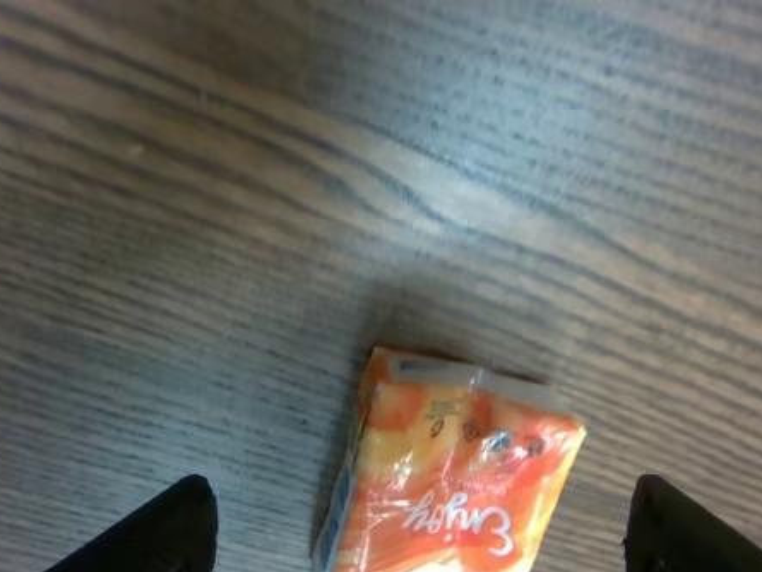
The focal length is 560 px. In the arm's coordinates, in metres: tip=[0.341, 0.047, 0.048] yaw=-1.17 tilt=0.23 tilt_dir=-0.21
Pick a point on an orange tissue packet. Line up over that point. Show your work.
Orange tissue packet: pixel (464, 444)
Spot straight below the gripper: (391, 419)
Offset right in the image ≈ 0.017 m
Offset up in the image ≈ -0.006 m
Image right, in the arm's axes = (cos(yaw), sin(yaw)) = (cos(-1.17), sin(-1.17)) = (0.390, -0.921)
Image up, in the arm's axes = (-sin(yaw), cos(yaw)) = (0.921, 0.390)
Move = offset right × image right + offset up × image up = 0.017 × (0.390, -0.921) + (-0.006) × (0.921, 0.390) = (0.001, -0.018) m
Goal = tip + move = (0.341, 0.047) + (0.001, -0.018) = (0.342, 0.029) m
Length of the move = √(0.001² + (-0.018)²) = 0.018 m
Lined up already (within 0.02 m)? 0.018 < 0.02, so yes
